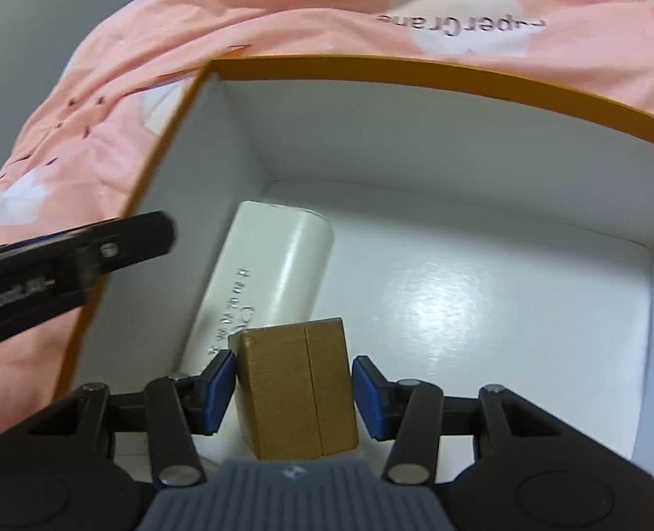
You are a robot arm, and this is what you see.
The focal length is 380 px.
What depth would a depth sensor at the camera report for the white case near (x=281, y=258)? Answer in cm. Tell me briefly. About 22.6 centimeters from the camera.
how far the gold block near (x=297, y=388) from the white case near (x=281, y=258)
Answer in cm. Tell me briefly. Somewhere around 10.7 centimeters.
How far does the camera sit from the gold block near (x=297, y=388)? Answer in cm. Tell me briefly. I'd estimate 13.1 centimeters.
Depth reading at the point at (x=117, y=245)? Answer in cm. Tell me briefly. 12.3 centimeters from the camera.
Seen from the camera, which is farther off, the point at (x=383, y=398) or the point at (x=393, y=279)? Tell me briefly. The more distant is the point at (x=393, y=279).
